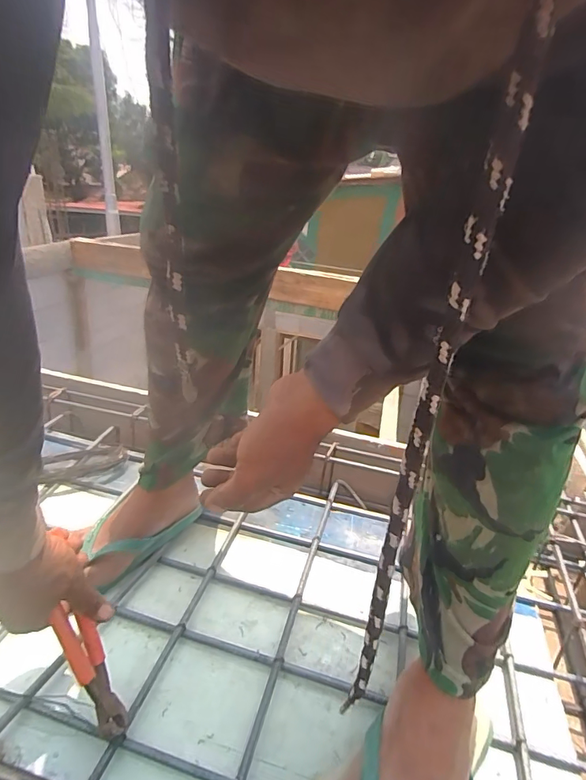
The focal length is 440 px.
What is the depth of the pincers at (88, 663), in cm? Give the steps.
Edge pixels: (61, 603), (123, 735)
Actual size ~ 15.7 cm
Size in pixels = sqrt((123 - 61)**2 + (735 - 603)**2) = 146 px
Distance = focal length * actual size / size in pixels = 440 * 15.7 / 146 = 47.3 cm
